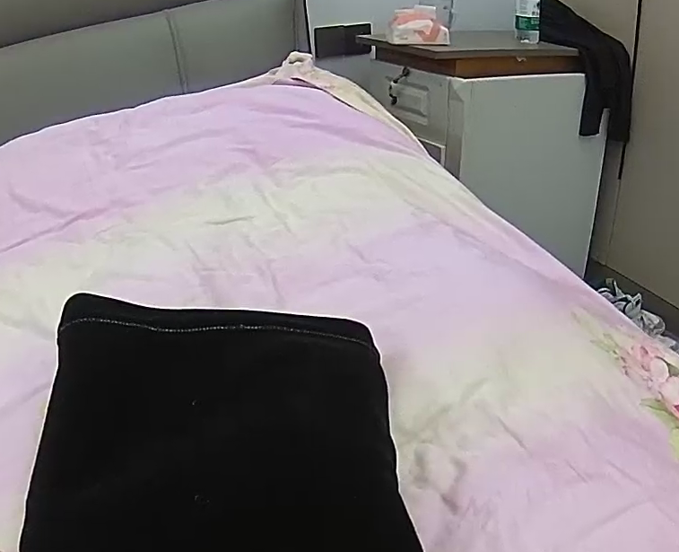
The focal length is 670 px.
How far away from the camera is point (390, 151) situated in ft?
3.429

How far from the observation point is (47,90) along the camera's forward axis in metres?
1.256

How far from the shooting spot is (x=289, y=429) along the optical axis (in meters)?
0.420

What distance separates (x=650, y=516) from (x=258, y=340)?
0.314 metres

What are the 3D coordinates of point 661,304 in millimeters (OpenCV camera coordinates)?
(954, 55, 1842)

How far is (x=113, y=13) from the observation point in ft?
4.332

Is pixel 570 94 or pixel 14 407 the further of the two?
pixel 570 94

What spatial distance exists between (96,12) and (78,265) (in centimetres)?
76.4

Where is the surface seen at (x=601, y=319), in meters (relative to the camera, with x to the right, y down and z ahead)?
(0.272, 0.038, 0.664)

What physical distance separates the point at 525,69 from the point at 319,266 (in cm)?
107.8

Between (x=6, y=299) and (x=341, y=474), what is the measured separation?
1.881 feet

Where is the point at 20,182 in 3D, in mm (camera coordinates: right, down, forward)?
(-512, -169, 1000)

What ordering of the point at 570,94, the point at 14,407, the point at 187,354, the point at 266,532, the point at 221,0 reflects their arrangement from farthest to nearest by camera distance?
1. the point at 570,94
2. the point at 221,0
3. the point at 14,407
4. the point at 187,354
5. the point at 266,532

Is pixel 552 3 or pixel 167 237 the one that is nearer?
pixel 167 237

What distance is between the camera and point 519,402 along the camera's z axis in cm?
53.8

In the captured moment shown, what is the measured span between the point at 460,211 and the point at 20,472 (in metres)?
0.644

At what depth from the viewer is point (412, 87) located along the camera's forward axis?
1.616 meters

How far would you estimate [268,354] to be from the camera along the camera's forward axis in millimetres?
473

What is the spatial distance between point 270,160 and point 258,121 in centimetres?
13.2

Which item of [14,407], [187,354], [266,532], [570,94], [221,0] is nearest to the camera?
[266,532]

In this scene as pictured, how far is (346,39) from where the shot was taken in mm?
1718

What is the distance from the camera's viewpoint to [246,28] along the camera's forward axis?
1444mm

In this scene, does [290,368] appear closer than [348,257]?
Yes
